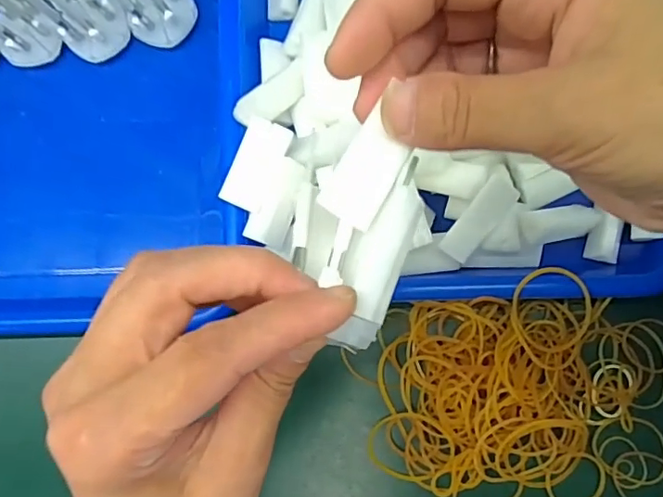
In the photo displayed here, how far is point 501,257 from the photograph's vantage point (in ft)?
0.931

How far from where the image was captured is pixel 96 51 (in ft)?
1.126

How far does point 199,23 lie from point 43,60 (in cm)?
9.5

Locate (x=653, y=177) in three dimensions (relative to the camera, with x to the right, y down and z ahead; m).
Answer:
(0.086, -0.019, 0.135)

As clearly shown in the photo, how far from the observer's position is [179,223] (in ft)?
1.074

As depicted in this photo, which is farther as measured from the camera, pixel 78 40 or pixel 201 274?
pixel 78 40

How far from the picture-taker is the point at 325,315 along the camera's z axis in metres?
0.155

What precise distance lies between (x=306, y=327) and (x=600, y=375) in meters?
0.207

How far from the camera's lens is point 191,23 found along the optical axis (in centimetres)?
34.0

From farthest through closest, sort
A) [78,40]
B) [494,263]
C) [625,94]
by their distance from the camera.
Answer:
[78,40], [494,263], [625,94]

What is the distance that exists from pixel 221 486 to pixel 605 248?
0.737ft

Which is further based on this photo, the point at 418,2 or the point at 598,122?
the point at 418,2

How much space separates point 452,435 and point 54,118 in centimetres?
30.2

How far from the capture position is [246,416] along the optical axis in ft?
0.558

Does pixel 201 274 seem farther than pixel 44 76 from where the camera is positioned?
No

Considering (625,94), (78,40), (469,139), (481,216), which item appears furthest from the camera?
(78,40)

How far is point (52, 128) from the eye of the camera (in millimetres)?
354

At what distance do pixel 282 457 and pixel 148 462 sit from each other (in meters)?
0.228

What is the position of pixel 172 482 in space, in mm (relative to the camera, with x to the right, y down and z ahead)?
(-48, 72, 162)

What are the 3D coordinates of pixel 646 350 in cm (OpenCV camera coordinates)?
(17.8, 5.8, 27.8)

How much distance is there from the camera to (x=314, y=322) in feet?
0.505

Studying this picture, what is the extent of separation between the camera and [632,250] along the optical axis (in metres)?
0.285

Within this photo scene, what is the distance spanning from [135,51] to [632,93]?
11.72 inches
